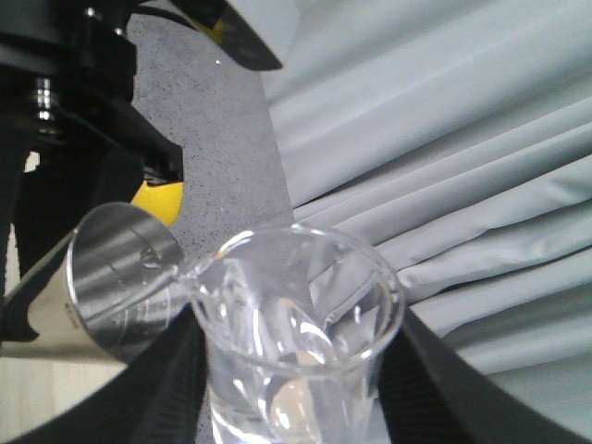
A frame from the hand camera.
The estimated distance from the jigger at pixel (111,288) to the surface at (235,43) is 8.7cm.
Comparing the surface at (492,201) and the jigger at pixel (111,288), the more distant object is the surface at (492,201).
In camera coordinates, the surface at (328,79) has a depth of 75.7cm.
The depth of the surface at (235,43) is 15.2cm.
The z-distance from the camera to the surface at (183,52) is 57.3cm.
